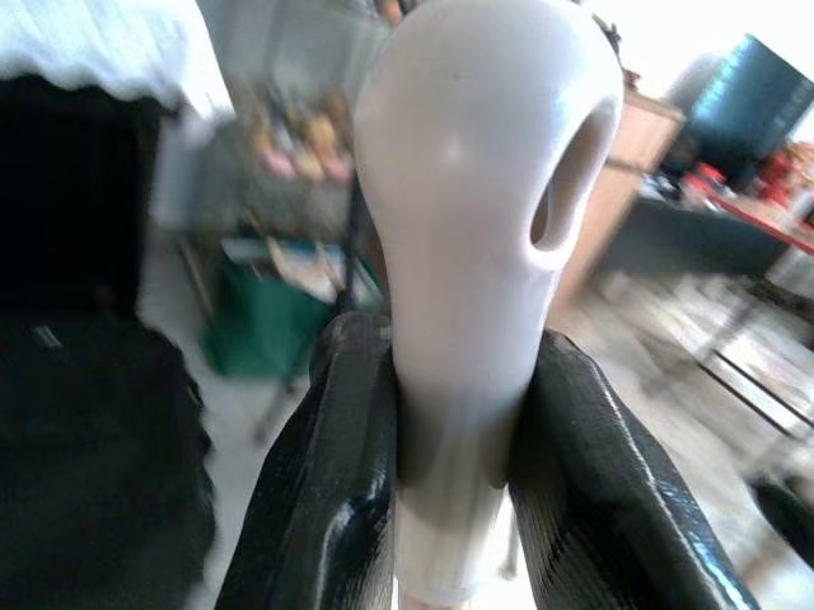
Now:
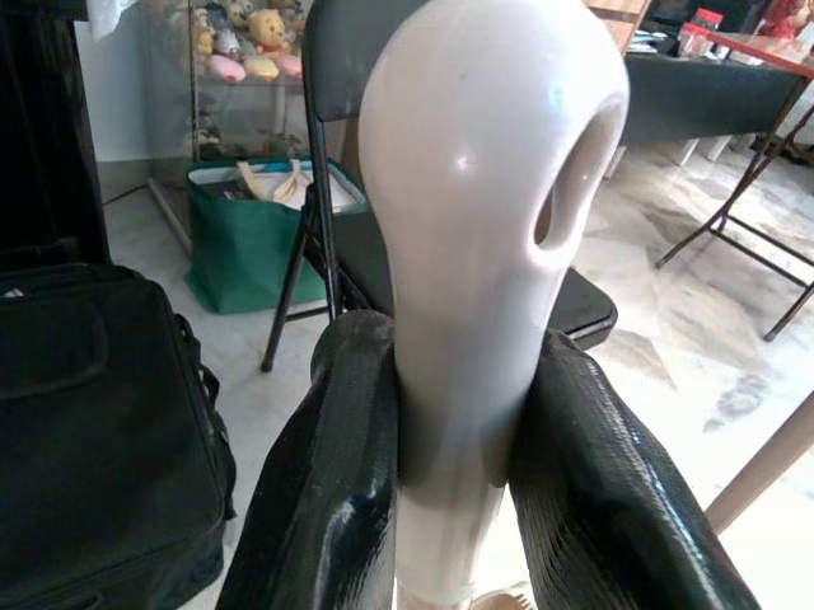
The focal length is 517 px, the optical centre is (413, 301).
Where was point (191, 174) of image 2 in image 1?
[224, 245]
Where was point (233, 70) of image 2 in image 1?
[283, 167]
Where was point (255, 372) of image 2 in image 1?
[249, 440]
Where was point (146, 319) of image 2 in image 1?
[162, 377]
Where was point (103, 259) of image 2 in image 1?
[132, 314]
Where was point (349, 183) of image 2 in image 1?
[366, 276]
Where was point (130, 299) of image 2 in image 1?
[150, 356]
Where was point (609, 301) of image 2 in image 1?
hidden
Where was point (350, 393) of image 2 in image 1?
on the gripper
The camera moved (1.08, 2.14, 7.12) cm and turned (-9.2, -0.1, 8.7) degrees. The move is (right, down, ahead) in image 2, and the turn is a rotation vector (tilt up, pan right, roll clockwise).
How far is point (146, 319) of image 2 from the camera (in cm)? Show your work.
Same point in image 1: (162, 377)
Lens distortion: small
With the camera's turn undone = (162, 377) rotated by (9.2, 0.1, -8.7) degrees = (175, 330)
Parallax in x = 175 - 146 = 29 px
Pixels from centre = 175 - 413 = -238 px
Depth = (focal length * move right - pixels from centre * move ahead) / parallax = (517 * 1.08 - (-238) * 7.12) / 29 = (558.36 - (-1694.56)) / 29 = 2252.92 / 29 = 77.7 cm
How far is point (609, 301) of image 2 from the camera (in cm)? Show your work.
Same point in image 1: hidden, so can't triangulate
Depth: about 81.2 cm
